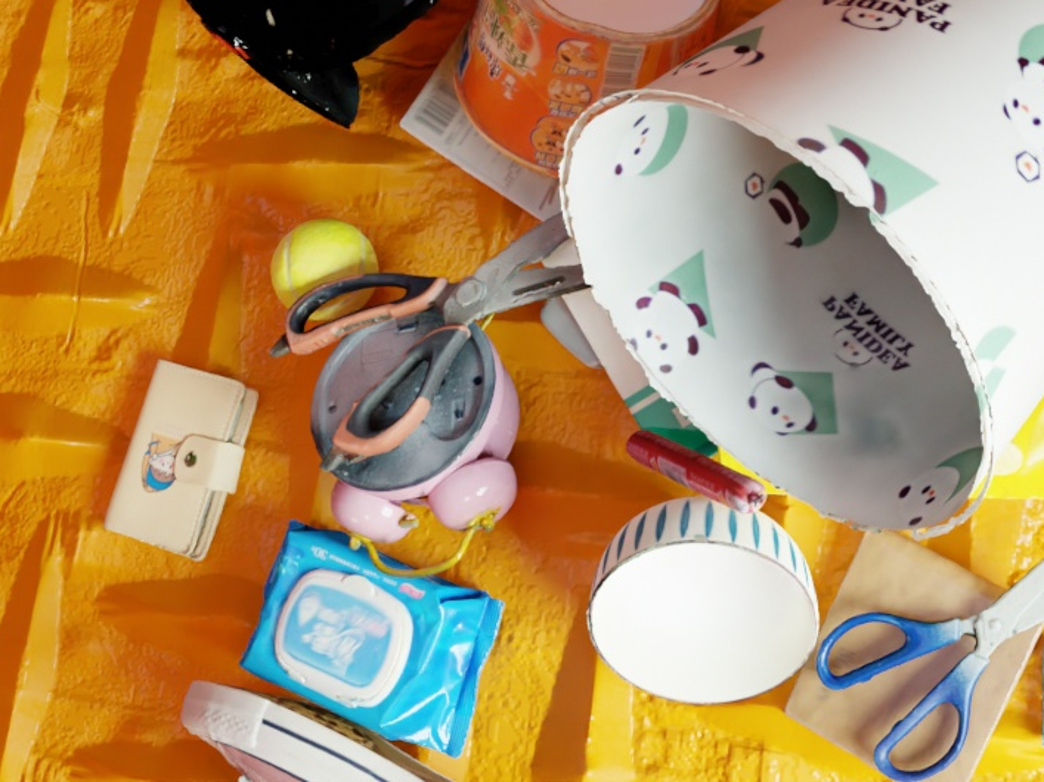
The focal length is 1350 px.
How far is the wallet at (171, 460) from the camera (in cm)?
87.2
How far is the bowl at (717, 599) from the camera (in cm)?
70.6
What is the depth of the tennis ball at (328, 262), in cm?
84.5
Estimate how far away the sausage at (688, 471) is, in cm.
69.6
